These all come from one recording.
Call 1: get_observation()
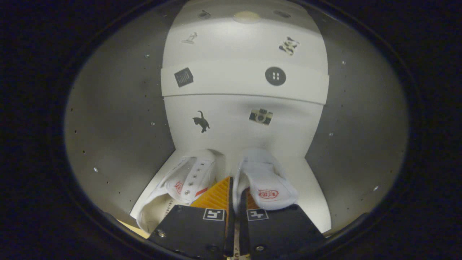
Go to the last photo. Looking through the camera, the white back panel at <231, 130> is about 23.5 cm away.
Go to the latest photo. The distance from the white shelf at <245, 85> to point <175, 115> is 16.4 cm.
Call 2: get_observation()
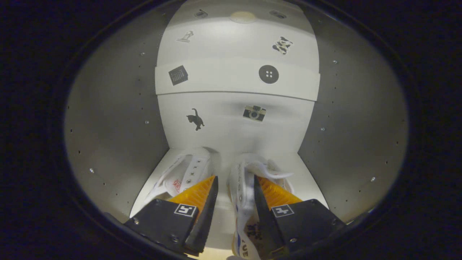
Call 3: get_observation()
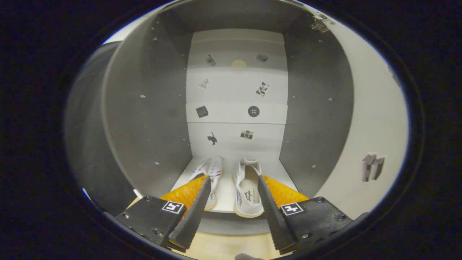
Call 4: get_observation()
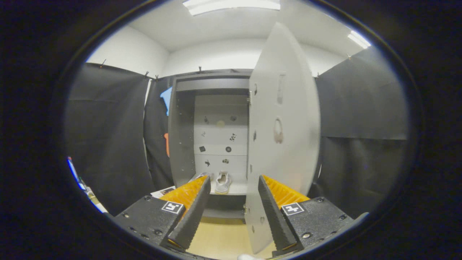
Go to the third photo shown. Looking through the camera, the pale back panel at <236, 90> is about 35.4 cm away.
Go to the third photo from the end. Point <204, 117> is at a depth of 22.6 cm.
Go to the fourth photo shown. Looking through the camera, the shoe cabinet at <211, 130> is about 74.8 cm away.
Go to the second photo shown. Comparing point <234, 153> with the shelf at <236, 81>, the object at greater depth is point <234, 153>.
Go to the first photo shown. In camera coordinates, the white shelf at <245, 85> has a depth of 18.8 cm.
